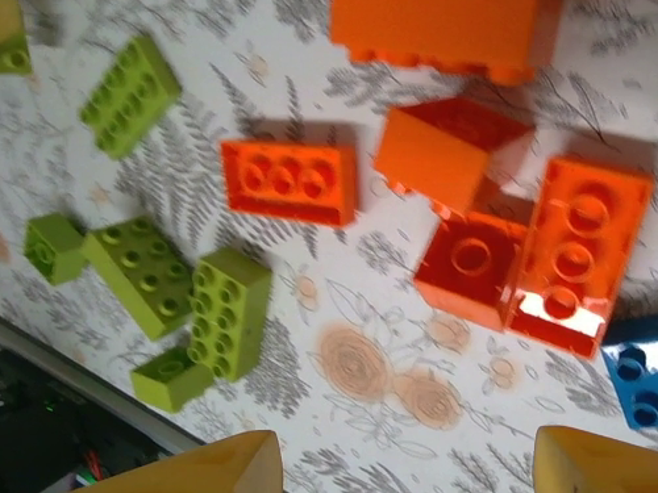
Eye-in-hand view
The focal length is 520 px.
Does the right half of the photo contain more or less of the green lego seen at x=138, y=88 than the left half? Format: JSON
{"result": "less"}
Because of the green lego seen at x=138, y=88, which side of the frame is the safe lane, right or left? Format: JSON
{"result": "right"}
